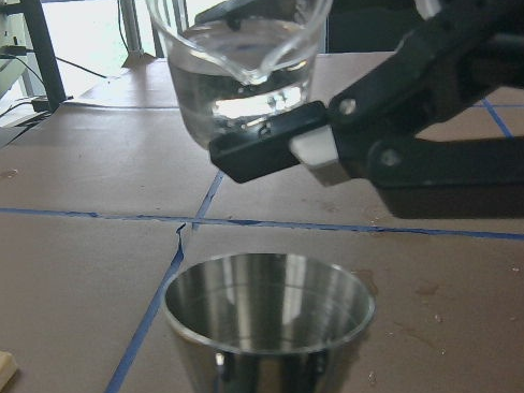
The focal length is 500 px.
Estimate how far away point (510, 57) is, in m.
0.135
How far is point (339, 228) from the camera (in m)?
0.552
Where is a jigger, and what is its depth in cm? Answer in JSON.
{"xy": [268, 354], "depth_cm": 14.2}
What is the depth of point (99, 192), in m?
0.675
